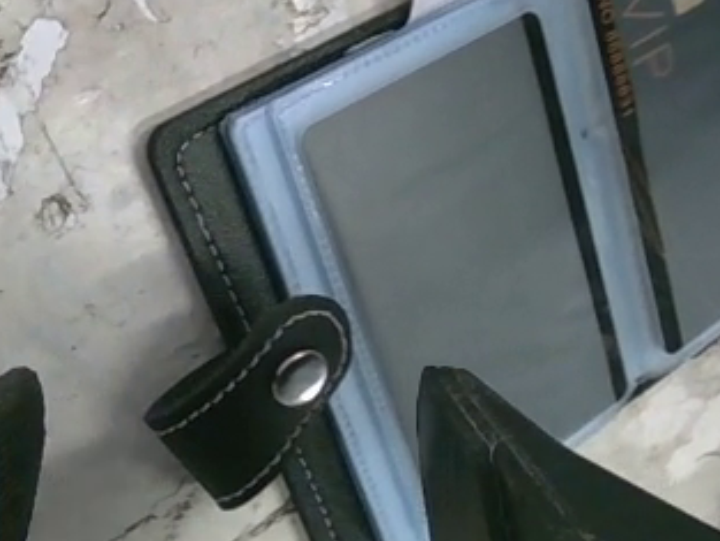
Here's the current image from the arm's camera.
<question>What's the camera depth reading for the spot at (x=652, y=111)? No need to be exact.</question>
<answer>Roughly 205 mm.</answer>
<question>Is distance camera to the spot at (x=569, y=233) smaller than 300 mm? True or false?</question>
<answer>True.</answer>
<question>Compute the depth of the spot at (x=672, y=238) in camera coordinates. No need to be exact.</question>
<answer>Roughly 217 mm.</answer>
<question>does the spot at (x=192, y=201) exceed 80 mm in distance from the camera
True or false?</question>
<answer>True.</answer>
<question>From the camera, how far is the spot at (x=477, y=351)? No need to be exact.</question>
<answer>Roughly 192 mm.</answer>
<question>Depth reading at the spot at (x=136, y=254)? No need to be exact.</question>
<answer>Roughly 160 mm.</answer>
<question>Checking: how far is the spot at (x=189, y=376) from my camera right now? No need to be exact.</question>
<answer>Roughly 162 mm.</answer>
